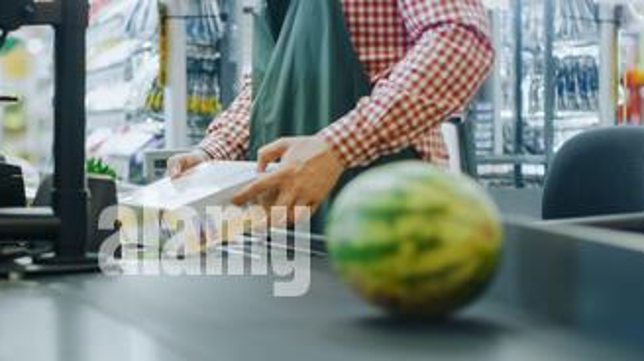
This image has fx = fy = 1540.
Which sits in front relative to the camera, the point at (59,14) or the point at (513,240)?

the point at (513,240)

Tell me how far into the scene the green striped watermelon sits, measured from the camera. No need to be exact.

roughly 2.0 metres

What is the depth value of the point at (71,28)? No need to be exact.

roughly 2.7 metres

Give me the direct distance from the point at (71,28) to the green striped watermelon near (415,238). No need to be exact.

roughly 0.9 metres

